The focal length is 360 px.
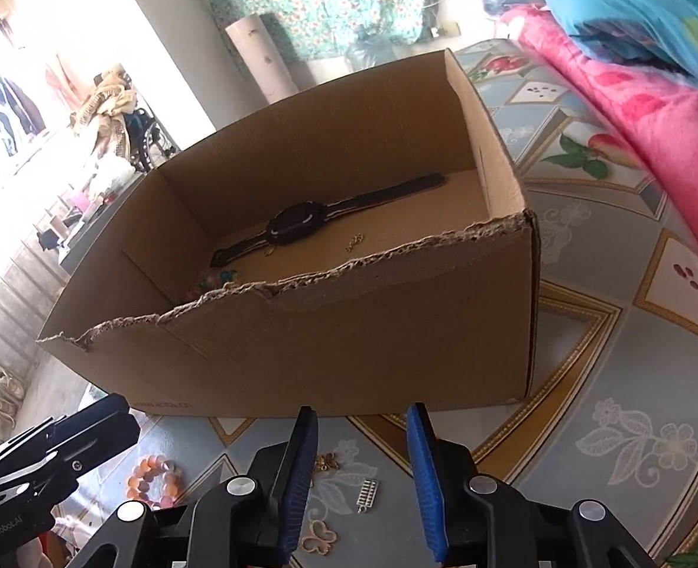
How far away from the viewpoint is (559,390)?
146mm

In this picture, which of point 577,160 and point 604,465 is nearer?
point 604,465

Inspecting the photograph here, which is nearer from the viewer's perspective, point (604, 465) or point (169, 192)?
point (604, 465)

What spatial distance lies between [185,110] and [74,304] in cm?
166.0

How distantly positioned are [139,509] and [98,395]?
12.39 inches

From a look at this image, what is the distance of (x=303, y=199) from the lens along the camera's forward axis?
33.8cm

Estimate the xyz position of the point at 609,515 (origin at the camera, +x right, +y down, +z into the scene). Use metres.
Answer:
(0.058, 0.049, 0.053)

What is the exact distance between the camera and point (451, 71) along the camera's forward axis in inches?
8.38

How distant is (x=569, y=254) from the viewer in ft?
0.619

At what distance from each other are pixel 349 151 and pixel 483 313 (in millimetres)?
232

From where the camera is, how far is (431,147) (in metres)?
0.284

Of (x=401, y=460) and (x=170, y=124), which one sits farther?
(x=170, y=124)

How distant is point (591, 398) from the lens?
0.444 ft

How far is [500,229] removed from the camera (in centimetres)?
8.1

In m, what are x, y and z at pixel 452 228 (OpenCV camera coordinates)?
(0.071, -0.040, 0.245)

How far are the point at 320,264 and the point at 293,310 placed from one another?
0.539 ft

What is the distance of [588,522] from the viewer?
0.052m

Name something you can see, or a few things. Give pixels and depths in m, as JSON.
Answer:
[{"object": "small silver ridged clasp", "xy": [369, 496], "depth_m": 0.150}, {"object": "smaller gold charm", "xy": [329, 462], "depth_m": 0.169}]
